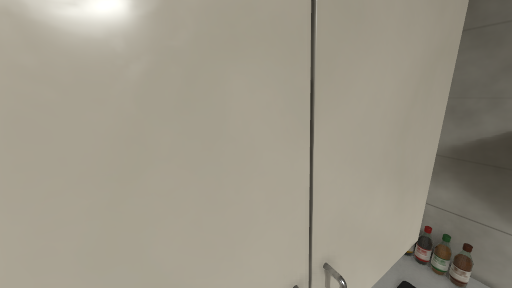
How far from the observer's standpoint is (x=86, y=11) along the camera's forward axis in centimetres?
9.7

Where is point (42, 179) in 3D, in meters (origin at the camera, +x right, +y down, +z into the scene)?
(-0.114, 0.019, 0.101)

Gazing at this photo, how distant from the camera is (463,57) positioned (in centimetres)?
86.5

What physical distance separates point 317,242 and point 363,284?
8.63 inches

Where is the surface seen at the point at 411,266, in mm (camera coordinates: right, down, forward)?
(888, 699, 1079)

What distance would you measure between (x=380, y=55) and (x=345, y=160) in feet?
0.452

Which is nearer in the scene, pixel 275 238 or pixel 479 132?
pixel 275 238

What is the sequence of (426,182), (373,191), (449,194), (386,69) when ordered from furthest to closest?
(449,194), (426,182), (373,191), (386,69)

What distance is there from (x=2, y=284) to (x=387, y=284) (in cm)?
138.7

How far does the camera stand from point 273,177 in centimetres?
18.6

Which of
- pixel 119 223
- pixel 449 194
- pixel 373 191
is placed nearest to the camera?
pixel 119 223

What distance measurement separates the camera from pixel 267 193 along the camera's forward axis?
18.7 cm

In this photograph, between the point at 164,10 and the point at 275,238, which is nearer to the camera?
the point at 164,10

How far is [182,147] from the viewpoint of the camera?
0.135 meters

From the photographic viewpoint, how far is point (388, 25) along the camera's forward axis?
0.231m

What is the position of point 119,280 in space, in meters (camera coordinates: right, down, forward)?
(-0.096, 0.096, 0.132)

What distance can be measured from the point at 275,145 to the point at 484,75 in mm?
1209

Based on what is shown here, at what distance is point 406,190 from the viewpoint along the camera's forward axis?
1.236 feet

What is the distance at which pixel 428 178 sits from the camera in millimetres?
431

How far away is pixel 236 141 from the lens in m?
0.157

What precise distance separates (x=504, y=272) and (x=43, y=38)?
164.9 cm

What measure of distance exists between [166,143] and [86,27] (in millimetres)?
73

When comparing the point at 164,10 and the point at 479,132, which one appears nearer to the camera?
the point at 164,10
